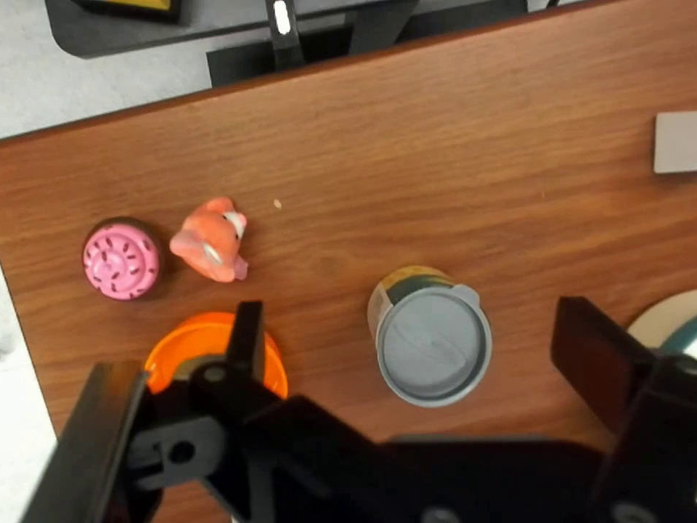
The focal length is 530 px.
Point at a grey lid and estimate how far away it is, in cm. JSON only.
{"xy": [433, 340], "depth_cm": 30.6}
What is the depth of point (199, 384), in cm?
11.0
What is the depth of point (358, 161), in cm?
34.3
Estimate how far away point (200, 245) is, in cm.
27.3
